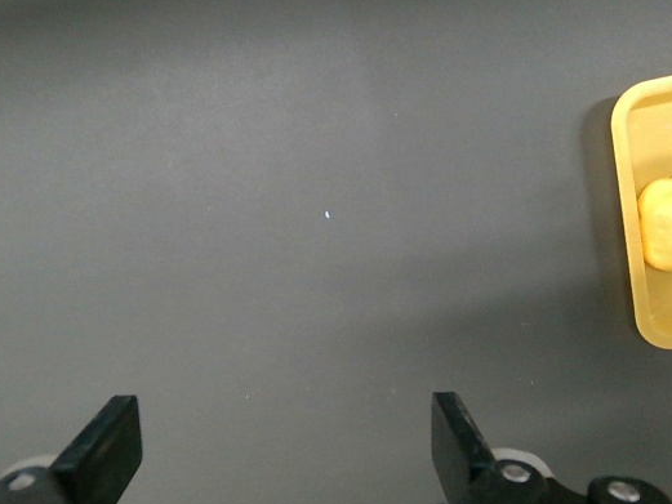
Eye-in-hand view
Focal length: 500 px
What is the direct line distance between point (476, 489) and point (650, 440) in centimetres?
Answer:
56.9 centimetres
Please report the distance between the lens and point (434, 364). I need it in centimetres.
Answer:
54.4 centimetres
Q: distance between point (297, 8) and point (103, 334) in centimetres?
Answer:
40.1 centimetres
